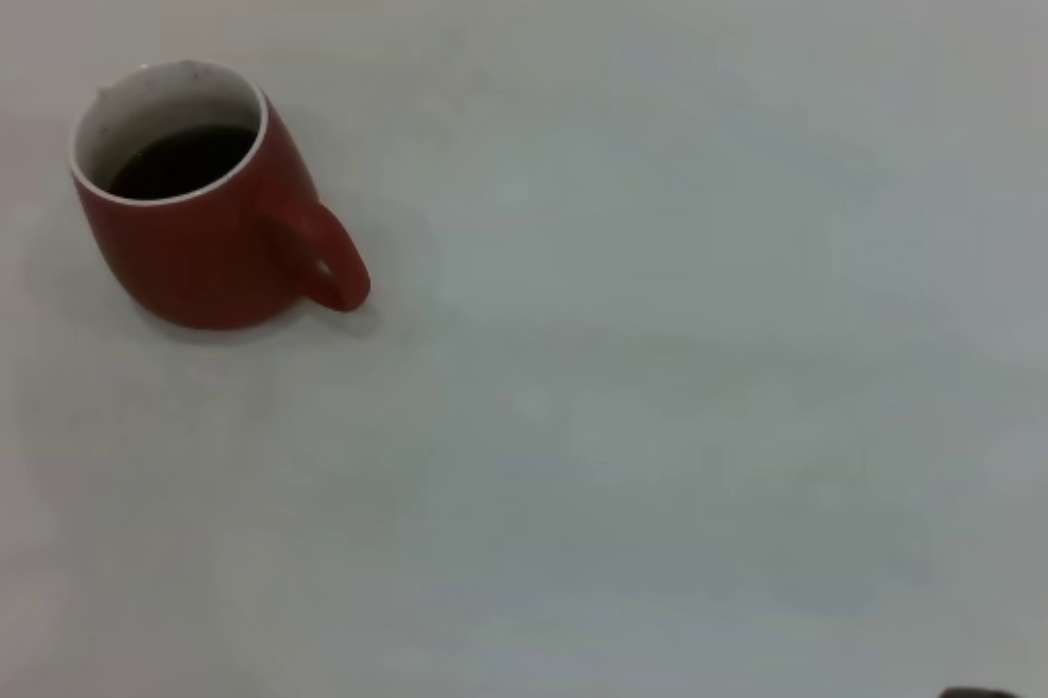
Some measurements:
[request] Looking at the picture, what's the actual width of the red cup seen at (222,254)? I need it in centimeters. Write numbers in words.
[reply] Nine centimetres
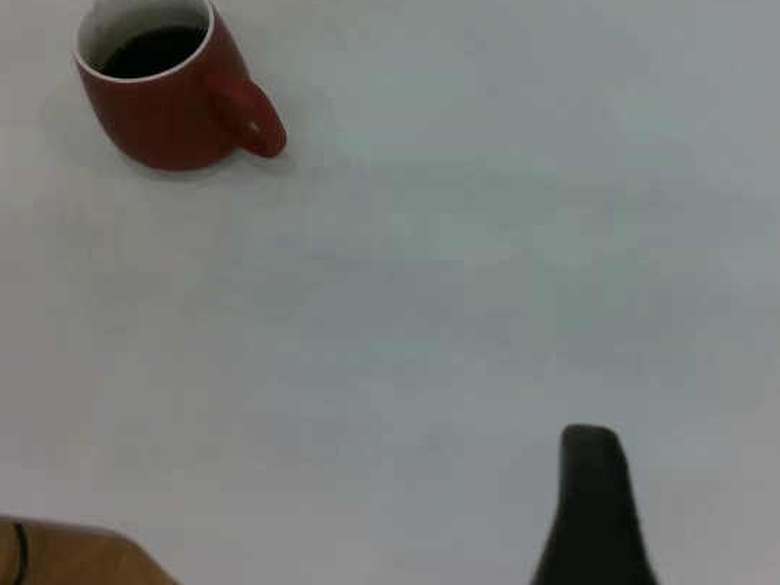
[request] Looking at the picture, what's the actual width of the handle seen at (241,102)? I need it in centimeters. Write numbers in words.
[reply] Three centimetres
